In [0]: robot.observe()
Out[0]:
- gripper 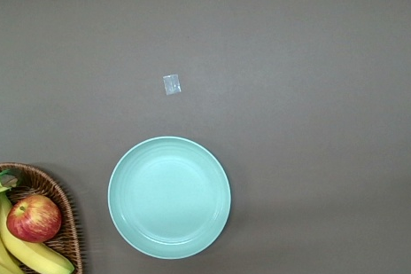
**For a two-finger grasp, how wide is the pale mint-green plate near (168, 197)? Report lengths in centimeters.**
19.9 cm.

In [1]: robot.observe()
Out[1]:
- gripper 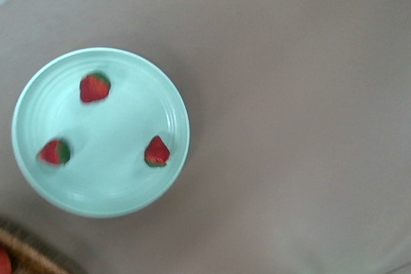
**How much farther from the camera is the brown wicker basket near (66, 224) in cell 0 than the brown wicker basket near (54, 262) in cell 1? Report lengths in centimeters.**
13.6 cm.

